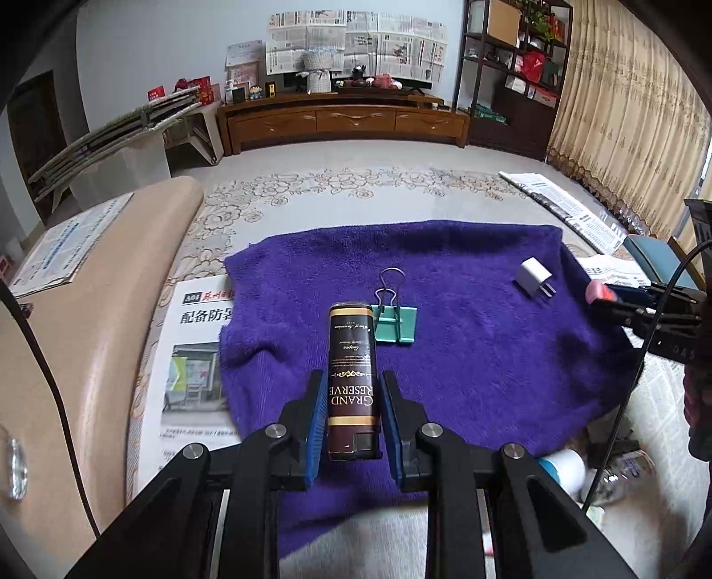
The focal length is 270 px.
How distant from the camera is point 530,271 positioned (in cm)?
22.3

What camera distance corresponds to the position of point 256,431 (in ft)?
0.241

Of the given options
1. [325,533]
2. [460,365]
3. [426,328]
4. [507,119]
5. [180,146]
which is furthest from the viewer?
[507,119]

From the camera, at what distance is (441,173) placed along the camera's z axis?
41.4cm

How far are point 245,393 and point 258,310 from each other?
0.187 feet

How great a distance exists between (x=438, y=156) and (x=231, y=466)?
194.4cm

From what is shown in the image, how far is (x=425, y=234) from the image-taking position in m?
0.247

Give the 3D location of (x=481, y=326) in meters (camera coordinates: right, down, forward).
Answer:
(0.108, 0.013, 0.211)

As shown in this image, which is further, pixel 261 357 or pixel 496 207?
pixel 496 207

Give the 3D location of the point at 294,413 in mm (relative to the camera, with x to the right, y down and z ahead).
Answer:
(-19, 35, 86)

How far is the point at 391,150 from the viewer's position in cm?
156.5

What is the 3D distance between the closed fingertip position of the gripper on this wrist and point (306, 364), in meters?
0.063

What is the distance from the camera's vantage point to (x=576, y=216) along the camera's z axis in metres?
0.380

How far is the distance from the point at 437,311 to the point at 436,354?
4.1 cm

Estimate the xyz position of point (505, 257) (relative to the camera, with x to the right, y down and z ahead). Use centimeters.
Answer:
(16.8, -5.8, 26.4)

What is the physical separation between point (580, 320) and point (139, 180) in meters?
1.491

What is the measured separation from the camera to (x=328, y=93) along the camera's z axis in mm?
1384

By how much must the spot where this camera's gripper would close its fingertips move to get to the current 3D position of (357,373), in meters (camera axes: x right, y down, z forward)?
(0.002, -0.008, -0.014)

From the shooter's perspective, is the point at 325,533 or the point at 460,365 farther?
the point at 460,365

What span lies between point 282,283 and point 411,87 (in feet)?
7.018

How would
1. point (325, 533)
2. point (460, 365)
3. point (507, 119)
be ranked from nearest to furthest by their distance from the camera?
point (325, 533) < point (460, 365) < point (507, 119)

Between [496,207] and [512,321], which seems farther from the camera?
[496,207]

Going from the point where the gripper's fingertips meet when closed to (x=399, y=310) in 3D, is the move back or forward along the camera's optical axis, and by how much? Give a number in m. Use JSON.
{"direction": "forward", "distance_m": 0.064}

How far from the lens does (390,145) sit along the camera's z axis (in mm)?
1628

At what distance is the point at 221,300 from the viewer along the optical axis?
228 mm

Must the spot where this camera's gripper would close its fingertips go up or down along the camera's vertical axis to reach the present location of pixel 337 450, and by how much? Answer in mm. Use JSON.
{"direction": "down", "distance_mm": 22}

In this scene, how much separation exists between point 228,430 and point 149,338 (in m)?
0.124
